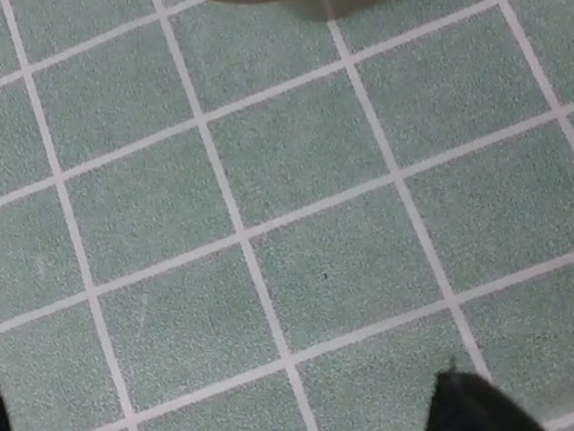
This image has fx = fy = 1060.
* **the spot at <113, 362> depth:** 30.1cm
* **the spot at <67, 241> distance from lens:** 31.3cm
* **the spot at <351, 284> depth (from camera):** 29.8cm
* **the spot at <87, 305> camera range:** 30.7cm
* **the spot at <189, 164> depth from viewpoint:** 31.5cm
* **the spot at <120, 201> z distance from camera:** 31.5cm
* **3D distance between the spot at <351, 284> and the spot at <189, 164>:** 6.0cm
